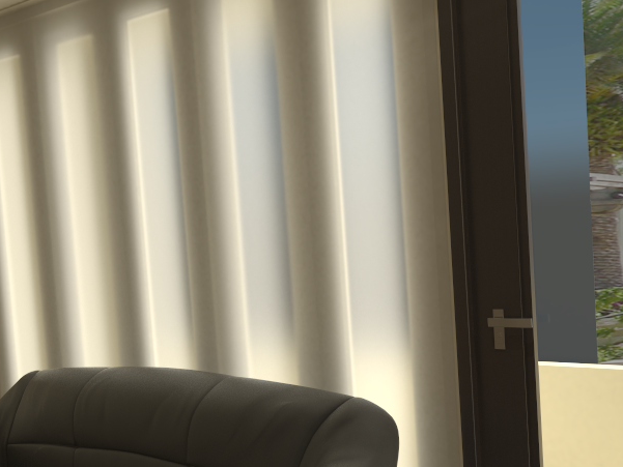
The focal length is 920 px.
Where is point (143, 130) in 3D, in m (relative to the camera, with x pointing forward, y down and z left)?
(3.98, -0.44, 0.72)

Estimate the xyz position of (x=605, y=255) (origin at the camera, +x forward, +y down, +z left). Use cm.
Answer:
(276, 7, -88)

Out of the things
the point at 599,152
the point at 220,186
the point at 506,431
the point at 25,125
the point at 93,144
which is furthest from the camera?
the point at 25,125

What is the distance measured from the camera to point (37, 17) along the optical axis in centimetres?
442

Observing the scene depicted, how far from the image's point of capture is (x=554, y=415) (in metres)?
2.89

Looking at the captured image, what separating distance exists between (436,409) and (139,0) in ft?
7.00

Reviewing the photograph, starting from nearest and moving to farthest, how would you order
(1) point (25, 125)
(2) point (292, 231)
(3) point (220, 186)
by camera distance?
(2) point (292, 231)
(3) point (220, 186)
(1) point (25, 125)

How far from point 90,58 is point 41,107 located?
44 cm

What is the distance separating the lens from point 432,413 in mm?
3095

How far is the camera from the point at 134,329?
161 inches

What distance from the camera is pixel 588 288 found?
2801mm

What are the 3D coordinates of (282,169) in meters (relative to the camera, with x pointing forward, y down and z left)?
(3.48, -0.24, 0.11)

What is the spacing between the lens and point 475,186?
300 centimetres

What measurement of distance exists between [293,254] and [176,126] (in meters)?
0.81

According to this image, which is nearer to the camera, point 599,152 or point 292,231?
point 599,152

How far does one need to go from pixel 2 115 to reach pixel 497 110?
9.03 feet

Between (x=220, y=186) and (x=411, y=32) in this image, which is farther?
(x=220, y=186)

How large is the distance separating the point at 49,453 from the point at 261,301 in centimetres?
114

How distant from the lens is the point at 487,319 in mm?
2991

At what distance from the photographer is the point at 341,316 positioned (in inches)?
131

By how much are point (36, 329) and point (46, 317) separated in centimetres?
11

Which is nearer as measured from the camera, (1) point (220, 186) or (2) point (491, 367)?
(2) point (491, 367)

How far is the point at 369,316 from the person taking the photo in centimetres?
325
